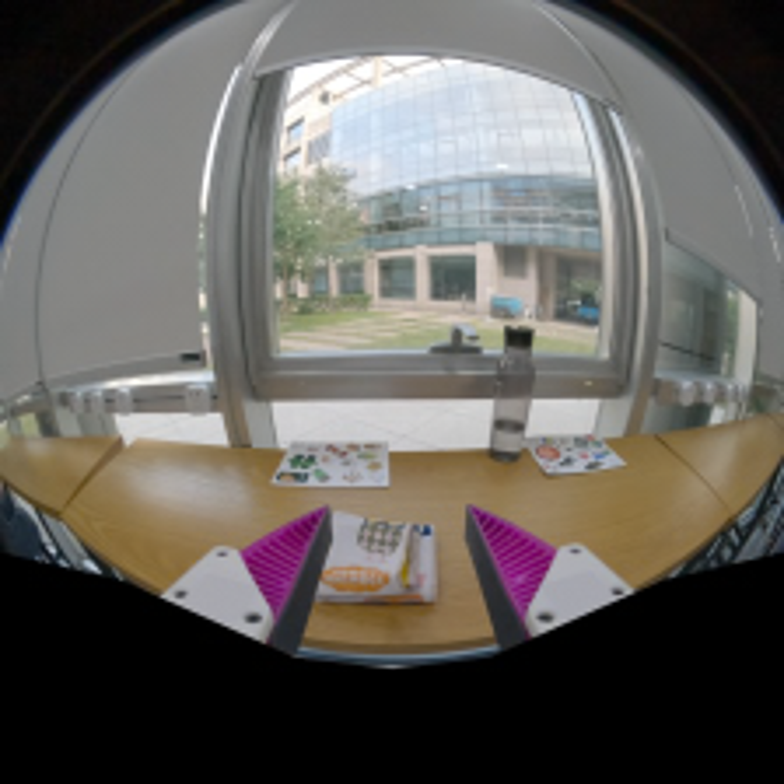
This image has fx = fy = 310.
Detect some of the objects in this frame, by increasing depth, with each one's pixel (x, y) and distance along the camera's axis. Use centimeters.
- white snack package: [369, 561]; 30.2 cm
- clear water bottle: [516, 379]; 50.7 cm
- white sticker sheet: [558, 456]; 54.9 cm
- white sticker sheet: [309, 463]; 56.1 cm

